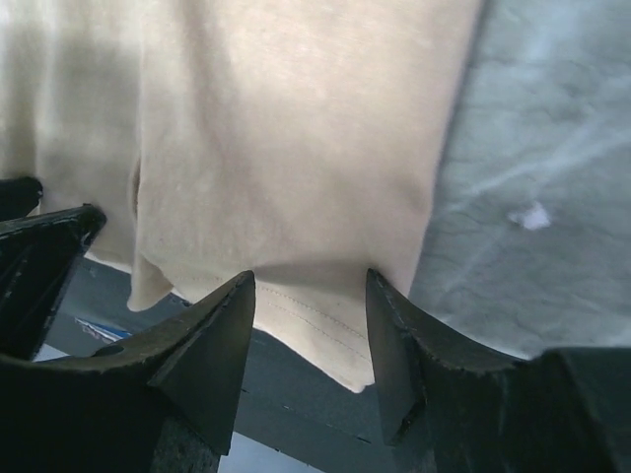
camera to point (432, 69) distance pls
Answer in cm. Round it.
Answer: 10 cm
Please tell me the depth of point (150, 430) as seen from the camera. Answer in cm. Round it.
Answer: 6 cm
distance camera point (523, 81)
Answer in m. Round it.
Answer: 0.10 m
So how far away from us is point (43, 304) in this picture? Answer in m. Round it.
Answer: 0.17 m
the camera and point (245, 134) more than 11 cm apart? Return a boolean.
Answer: True
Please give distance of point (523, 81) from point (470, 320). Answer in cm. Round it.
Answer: 8 cm
